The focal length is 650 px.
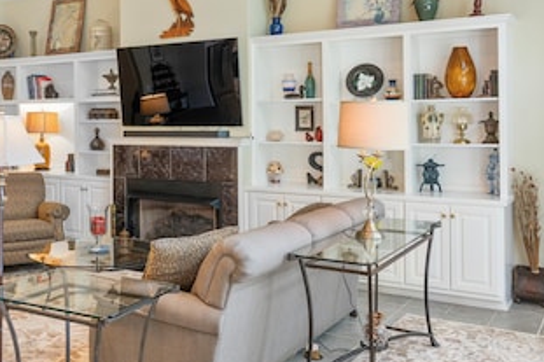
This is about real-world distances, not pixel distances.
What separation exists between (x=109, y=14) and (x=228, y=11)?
205cm

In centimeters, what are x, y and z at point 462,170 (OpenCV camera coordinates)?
(165, -11, 600)

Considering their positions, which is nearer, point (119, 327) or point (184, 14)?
point (119, 327)

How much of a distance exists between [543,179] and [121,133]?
4.32 metres

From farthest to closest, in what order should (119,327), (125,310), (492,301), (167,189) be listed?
(167,189) > (492,301) > (119,327) > (125,310)

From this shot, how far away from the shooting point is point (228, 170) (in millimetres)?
6291

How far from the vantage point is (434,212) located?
5.58 metres

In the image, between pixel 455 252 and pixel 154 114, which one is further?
pixel 154 114

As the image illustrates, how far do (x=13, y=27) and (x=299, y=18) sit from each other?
4.34 metres

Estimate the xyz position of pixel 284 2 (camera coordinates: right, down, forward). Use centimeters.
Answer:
(12, -178, 641)

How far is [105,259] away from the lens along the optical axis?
175 inches

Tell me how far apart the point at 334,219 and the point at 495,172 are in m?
2.17

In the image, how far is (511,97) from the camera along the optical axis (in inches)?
226

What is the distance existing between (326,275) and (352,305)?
746 mm

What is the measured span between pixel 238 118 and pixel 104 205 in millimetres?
2066

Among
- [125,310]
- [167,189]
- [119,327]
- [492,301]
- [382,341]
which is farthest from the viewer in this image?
[167,189]

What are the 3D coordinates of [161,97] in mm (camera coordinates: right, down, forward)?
(-1150, -874, 6624)

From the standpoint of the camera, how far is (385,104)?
4.21 meters

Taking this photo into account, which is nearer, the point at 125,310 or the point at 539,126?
the point at 125,310

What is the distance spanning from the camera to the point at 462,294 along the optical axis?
18.3 ft

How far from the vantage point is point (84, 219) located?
7.43 m

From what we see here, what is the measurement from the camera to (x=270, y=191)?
20.3 feet

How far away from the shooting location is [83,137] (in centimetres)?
765
